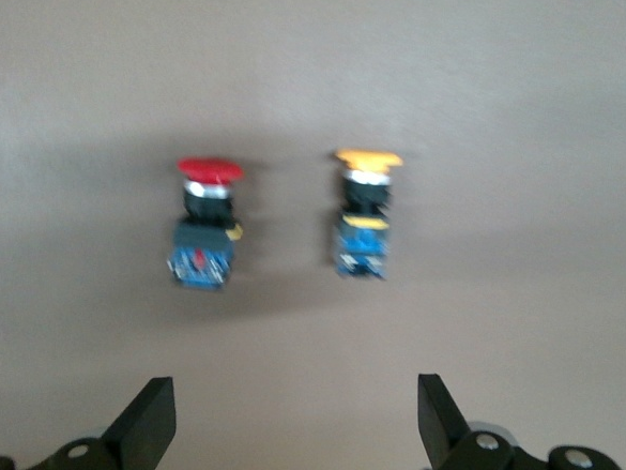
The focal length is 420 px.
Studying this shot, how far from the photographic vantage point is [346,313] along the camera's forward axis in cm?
29.7

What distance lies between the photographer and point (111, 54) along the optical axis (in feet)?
0.815

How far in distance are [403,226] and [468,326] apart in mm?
93

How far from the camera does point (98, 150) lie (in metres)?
0.262

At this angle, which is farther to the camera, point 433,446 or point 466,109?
point 466,109

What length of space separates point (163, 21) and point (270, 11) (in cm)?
6.4

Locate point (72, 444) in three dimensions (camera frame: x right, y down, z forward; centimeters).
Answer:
(-6.1, 5.3, 10.5)

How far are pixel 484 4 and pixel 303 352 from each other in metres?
0.260

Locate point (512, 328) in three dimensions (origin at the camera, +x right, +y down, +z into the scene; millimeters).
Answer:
(149, 70, 306)

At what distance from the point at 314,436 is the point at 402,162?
21.9 centimetres

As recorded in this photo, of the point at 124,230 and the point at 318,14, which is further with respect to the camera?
the point at 124,230

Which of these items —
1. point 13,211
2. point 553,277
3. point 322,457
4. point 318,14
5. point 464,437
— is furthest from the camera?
point 322,457

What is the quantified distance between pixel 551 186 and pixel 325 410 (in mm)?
231

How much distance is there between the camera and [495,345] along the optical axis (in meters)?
0.309

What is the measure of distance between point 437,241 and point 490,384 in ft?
0.417

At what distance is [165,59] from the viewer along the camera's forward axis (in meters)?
0.250

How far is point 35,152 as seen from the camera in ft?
0.858

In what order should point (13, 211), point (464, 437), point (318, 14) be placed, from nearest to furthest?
1. point (464, 437)
2. point (318, 14)
3. point (13, 211)

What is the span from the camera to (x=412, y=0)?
0.247 m

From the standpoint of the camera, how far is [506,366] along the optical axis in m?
0.314

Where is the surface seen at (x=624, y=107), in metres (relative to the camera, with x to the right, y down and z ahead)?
(0.208, -0.085, 0.268)

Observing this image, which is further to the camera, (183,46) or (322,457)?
(322,457)

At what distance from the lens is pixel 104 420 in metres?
0.311
